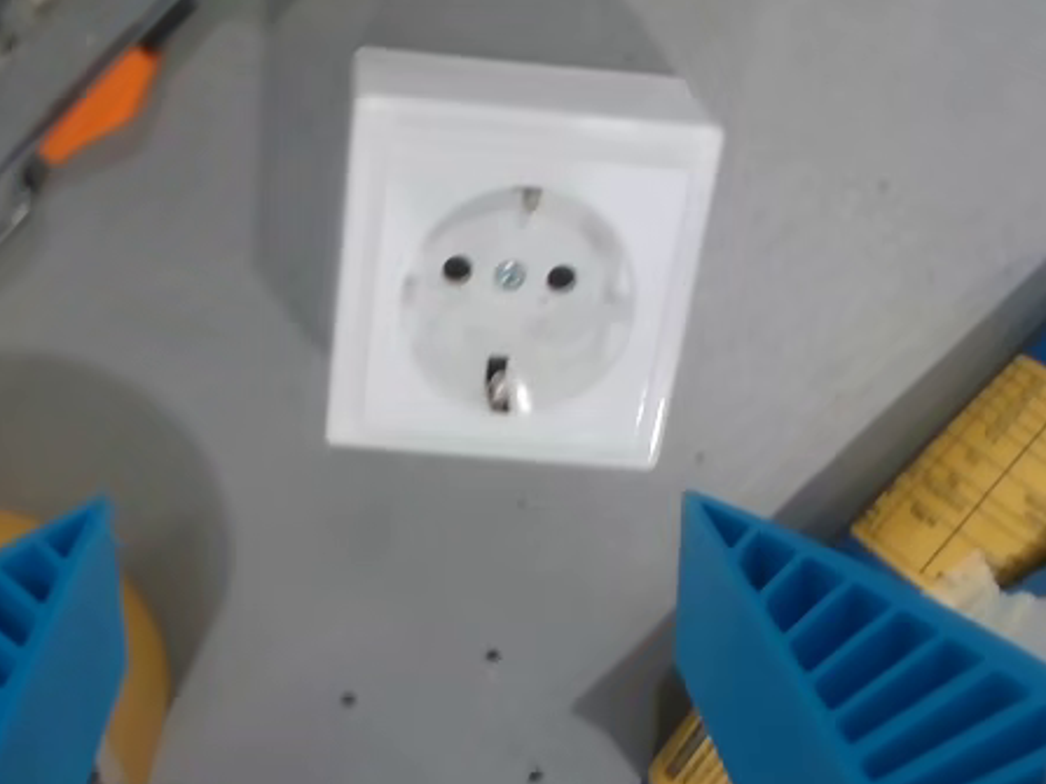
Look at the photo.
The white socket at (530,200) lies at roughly 23.8 cm from the camera.
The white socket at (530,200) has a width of 6.1 cm.
